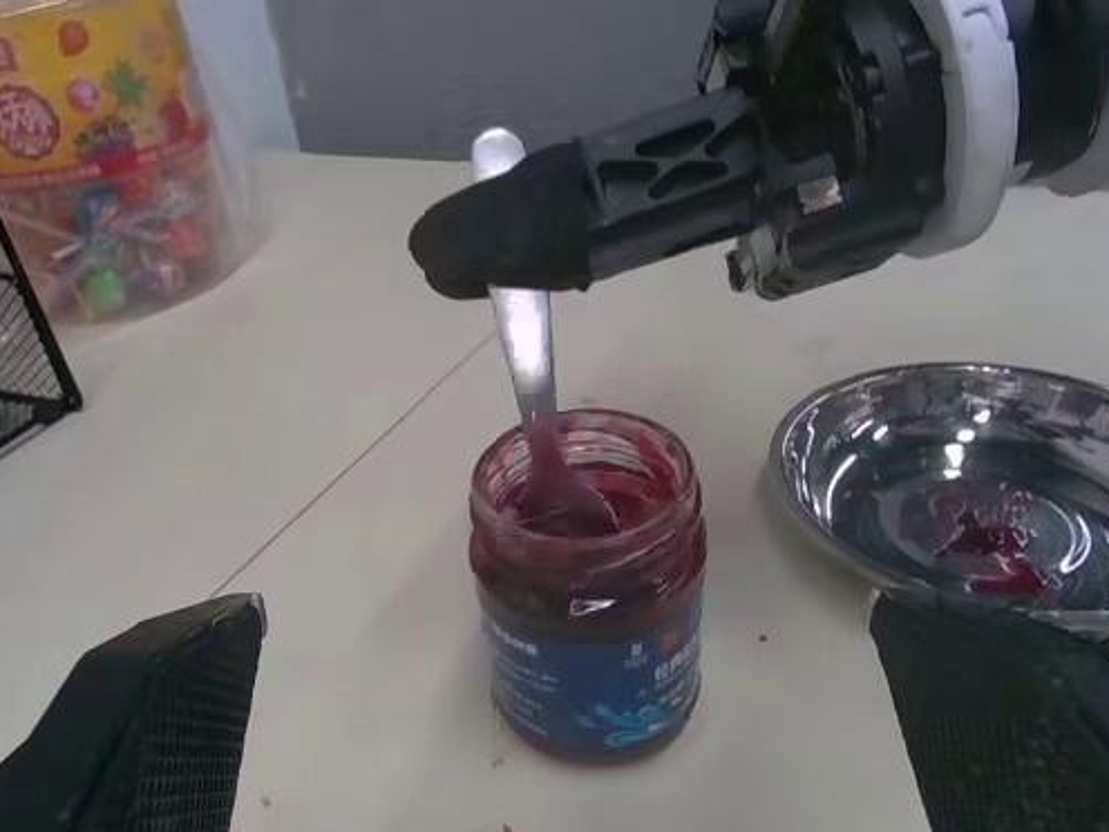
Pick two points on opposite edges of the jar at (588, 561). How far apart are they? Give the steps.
Actual size: about 8.9 cm
Edge pixels: (588, 410), (588, 759)
Apparent size = 759 - 410 = 349 px
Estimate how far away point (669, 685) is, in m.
0.222
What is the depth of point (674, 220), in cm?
18.1
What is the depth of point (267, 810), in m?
0.235
